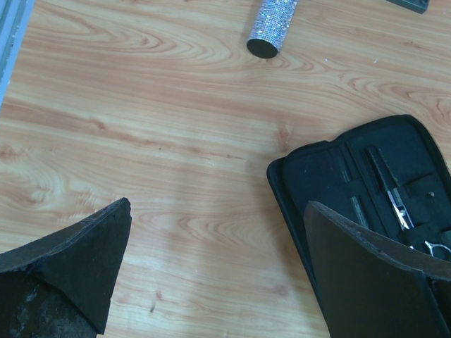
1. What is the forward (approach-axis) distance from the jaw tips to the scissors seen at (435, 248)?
The approach-axis offset between the TCP and the scissors seen at (435, 248) is 66 millimeters.
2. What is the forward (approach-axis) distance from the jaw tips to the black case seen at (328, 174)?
The approach-axis offset between the TCP and the black case seen at (328, 174) is 129 millimeters.
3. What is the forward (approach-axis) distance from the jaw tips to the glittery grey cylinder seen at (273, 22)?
The approach-axis offset between the TCP and the glittery grey cylinder seen at (273, 22) is 263 millimeters.
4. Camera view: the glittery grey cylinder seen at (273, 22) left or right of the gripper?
Measured against the claw, the glittery grey cylinder seen at (273, 22) lies right.
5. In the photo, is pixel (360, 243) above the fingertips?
Nope.
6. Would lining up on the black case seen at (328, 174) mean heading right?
Yep
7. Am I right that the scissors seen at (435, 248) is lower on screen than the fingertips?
Yep.
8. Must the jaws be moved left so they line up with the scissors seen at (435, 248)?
Nope
